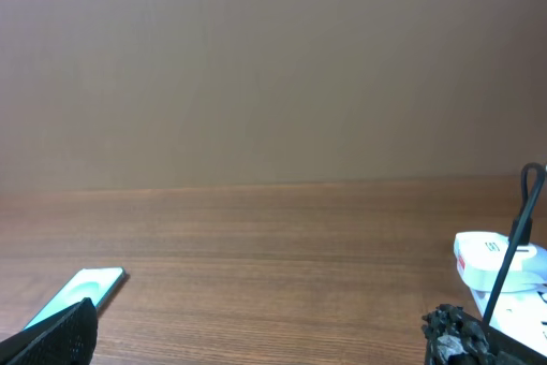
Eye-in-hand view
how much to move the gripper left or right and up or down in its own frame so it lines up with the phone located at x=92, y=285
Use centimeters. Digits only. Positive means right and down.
(-21.0, 20.5)

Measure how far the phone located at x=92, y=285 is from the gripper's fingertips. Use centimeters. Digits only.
39.3

